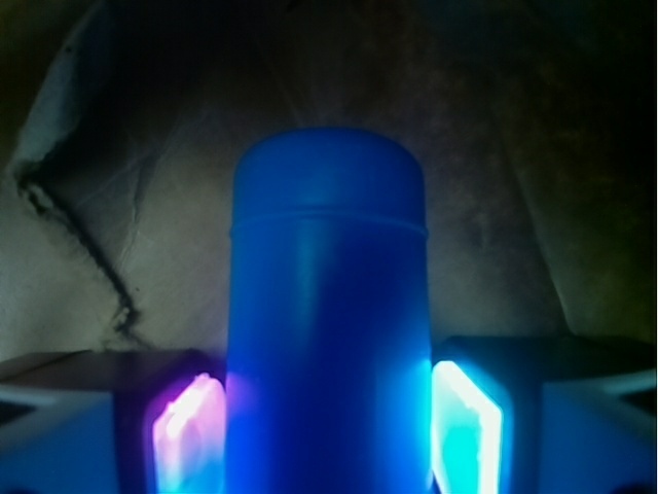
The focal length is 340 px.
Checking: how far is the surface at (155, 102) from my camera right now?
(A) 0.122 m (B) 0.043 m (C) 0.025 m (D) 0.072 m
(D)

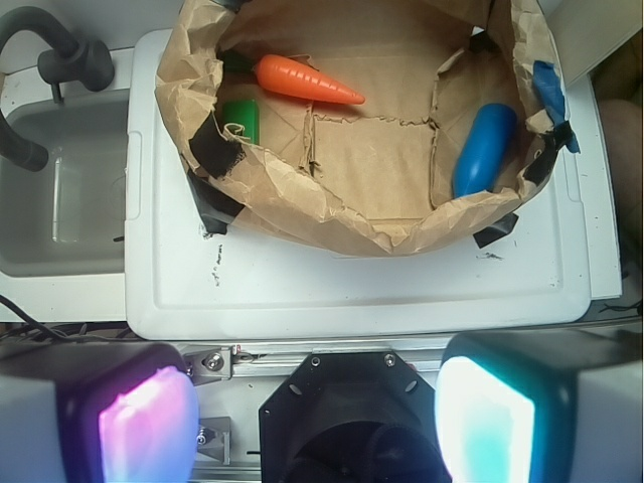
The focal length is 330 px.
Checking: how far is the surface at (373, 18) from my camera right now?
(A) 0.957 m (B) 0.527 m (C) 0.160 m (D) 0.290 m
(D)

